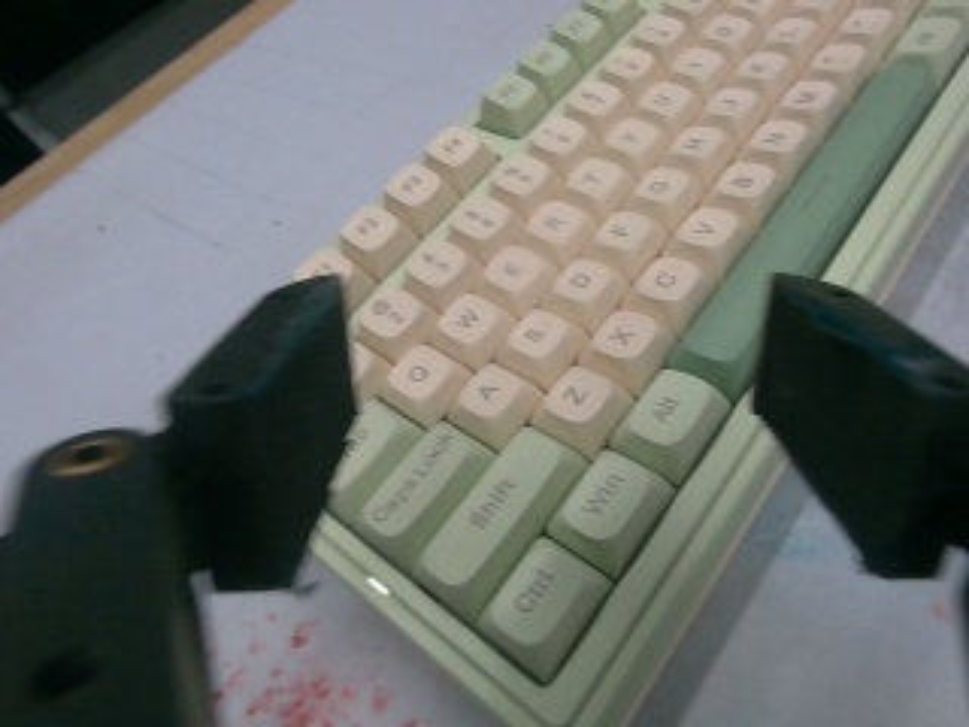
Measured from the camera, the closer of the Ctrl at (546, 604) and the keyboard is the Ctrl.
